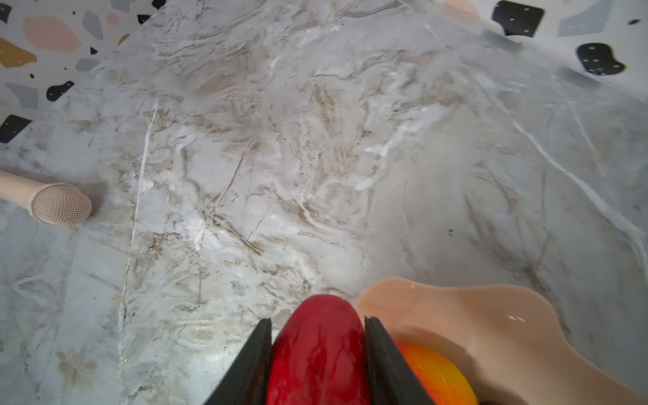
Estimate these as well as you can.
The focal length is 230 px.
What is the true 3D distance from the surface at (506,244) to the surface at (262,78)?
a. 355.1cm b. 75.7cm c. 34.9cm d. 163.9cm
c.
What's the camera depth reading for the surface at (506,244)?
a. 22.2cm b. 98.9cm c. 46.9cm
a.
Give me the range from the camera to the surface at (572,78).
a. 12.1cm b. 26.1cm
b.
